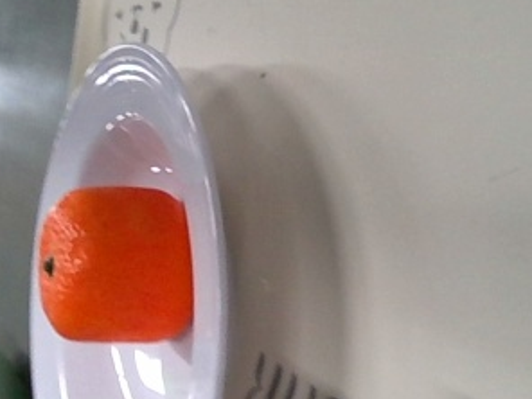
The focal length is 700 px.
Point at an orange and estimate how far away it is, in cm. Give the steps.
Position in the image: (117, 265)
Endpoints: (116, 187), (116, 342)
Size in the image = 342 - 187 = 155 px
Physical size: about 6.1 cm
Depth = focal length * physical size / size in the image = 700 * 6.1 / 155 = 27.5 cm
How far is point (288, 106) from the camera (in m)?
0.249
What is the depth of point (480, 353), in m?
0.169
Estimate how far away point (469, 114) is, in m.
0.179
